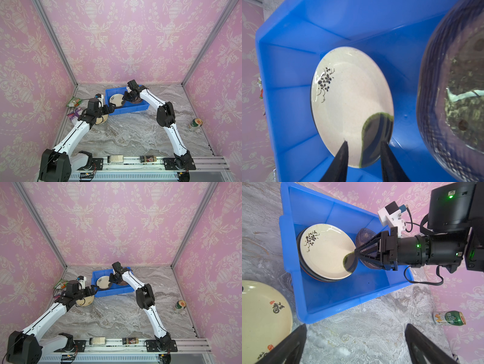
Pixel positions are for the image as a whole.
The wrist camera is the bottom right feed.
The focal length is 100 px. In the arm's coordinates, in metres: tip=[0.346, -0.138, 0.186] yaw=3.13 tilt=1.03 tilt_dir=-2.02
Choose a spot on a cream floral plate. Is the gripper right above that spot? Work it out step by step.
Cream floral plate: at (324, 251)
Going straight down, the gripper lands at: (309, 325)
Gap right in the picture ≈ 0.003 m
Gap up in the picture ≈ 0.163 m
Picture right, in the arm's axes = (cos(yaw), sin(yaw)) = (cos(3.13), sin(3.13)) = (-1.000, 0.012)
Picture up, in the arm's axes = (-sin(yaw), cos(yaw)) = (-0.012, -1.000)
Move = gap right * picture right + gap up * picture up = 0.003 * (-1.000, 0.012) + 0.163 * (-0.012, -1.000) = (-0.005, -0.163) m
Target = tip + move = (0.346, -0.138) + (-0.005, -0.163) = (0.341, -0.301) m
Distance to move = sqrt((-0.005)^2 + (-0.163)^2) = 0.163 m
Lined up (within 0.02 m)? 0.163 >= 0.02, so no
